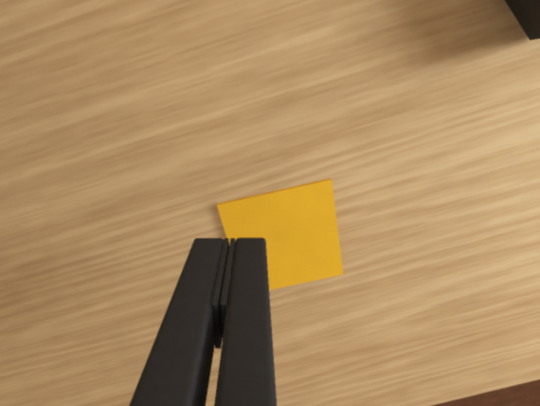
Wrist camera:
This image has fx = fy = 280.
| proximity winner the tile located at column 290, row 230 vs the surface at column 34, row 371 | tile located at column 290, row 230 |
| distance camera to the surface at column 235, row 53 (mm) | 121 |
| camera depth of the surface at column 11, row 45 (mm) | 113 |
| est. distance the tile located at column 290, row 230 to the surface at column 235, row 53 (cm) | 8.9 |
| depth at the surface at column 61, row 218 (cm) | 14.2 |
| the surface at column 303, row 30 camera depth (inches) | 4.7 |
